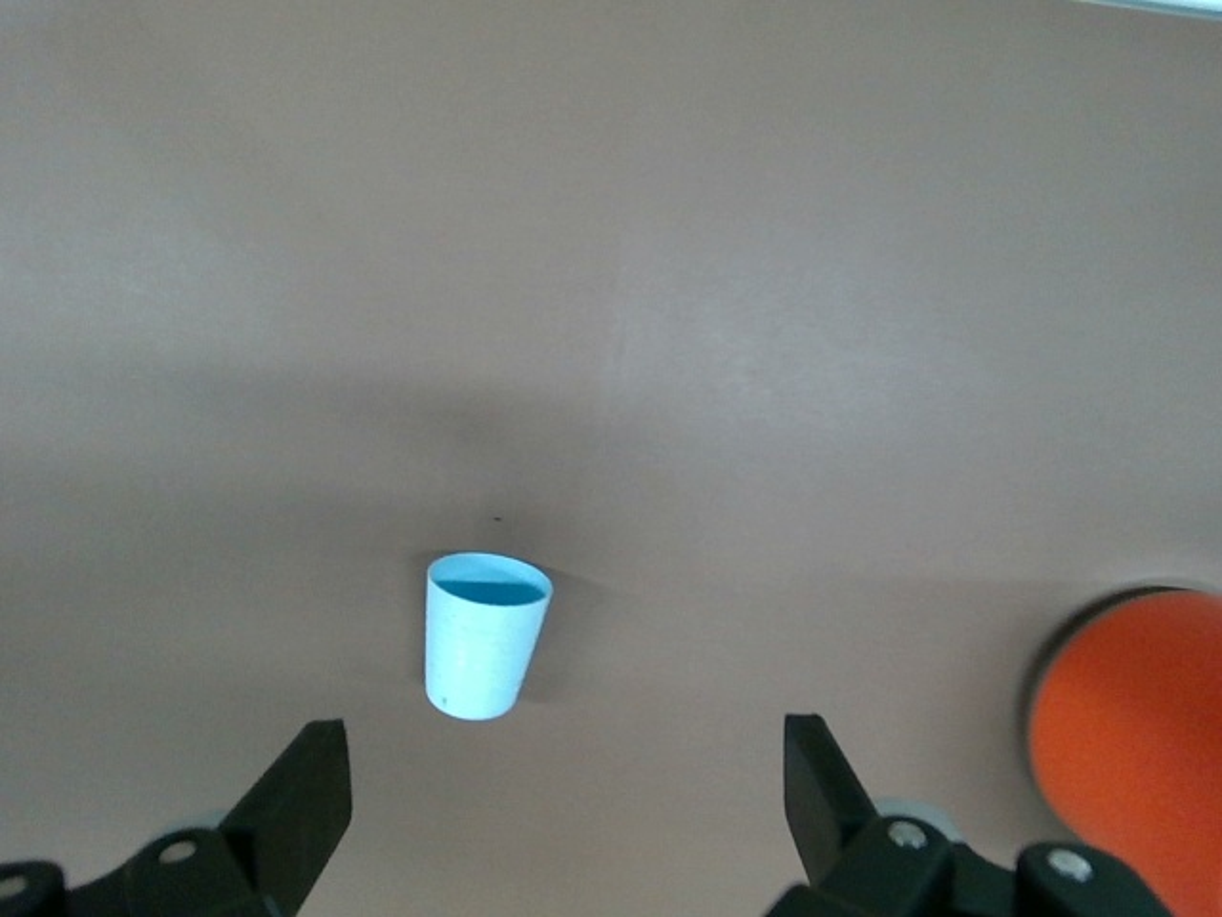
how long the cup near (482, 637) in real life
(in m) Looks like 0.100 meters.
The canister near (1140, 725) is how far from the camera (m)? It's about 0.393 meters away.
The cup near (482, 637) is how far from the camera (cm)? Its depth is about 42.1 centimeters.
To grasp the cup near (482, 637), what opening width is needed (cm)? I'd put it at 6.6 centimeters.
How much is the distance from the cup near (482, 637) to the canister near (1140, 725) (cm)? Somewhere around 36.2 centimeters.
